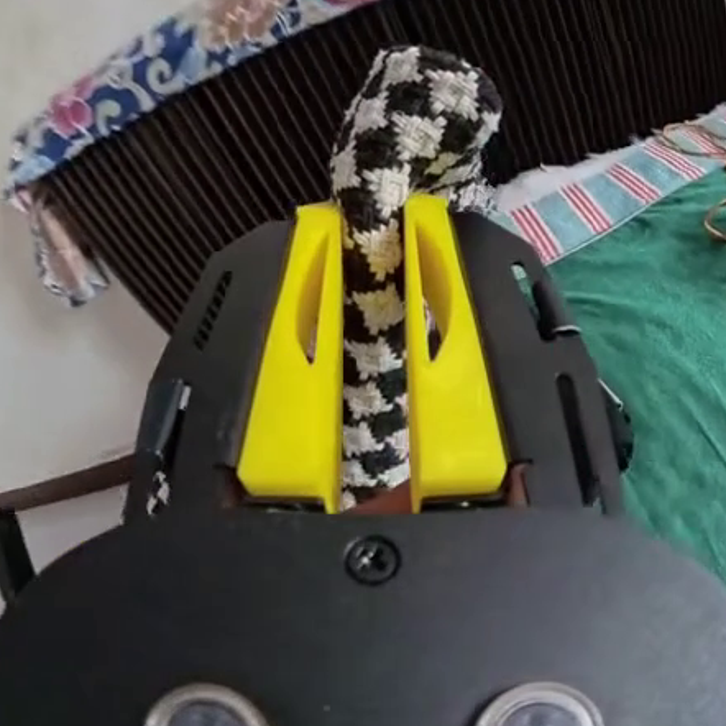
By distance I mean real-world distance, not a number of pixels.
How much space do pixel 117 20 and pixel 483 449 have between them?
84.0 cm

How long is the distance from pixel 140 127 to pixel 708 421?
90.4 centimetres

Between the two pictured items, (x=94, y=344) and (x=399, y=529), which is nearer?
(x=399, y=529)

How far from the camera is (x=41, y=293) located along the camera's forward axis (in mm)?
918

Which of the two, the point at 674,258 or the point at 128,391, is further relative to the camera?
the point at 128,391

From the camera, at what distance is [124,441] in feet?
4.137

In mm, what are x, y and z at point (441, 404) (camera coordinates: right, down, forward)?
(12, 7, 76)

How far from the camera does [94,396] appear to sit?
3.740ft

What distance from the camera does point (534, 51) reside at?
0.600m

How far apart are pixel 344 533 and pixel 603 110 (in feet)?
2.932

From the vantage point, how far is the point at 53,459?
1324mm

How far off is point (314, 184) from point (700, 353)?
0.646m

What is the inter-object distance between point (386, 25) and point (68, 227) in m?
0.680

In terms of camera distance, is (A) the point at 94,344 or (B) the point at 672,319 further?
(A) the point at 94,344

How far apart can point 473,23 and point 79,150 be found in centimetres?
68.7

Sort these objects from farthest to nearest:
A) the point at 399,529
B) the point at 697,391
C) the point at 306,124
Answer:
the point at 306,124
the point at 697,391
the point at 399,529

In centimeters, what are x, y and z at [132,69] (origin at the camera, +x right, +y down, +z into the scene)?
(-36.6, -41.6, 55.5)

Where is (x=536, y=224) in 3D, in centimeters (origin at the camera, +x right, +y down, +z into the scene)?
(28.3, -21.5, 69.4)

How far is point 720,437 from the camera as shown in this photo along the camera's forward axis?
17.58 inches

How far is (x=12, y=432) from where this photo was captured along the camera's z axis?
4.072 feet

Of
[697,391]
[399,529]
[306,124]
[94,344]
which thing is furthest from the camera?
[94,344]

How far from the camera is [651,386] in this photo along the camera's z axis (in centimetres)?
51.6

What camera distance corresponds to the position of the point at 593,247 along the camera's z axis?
646 mm
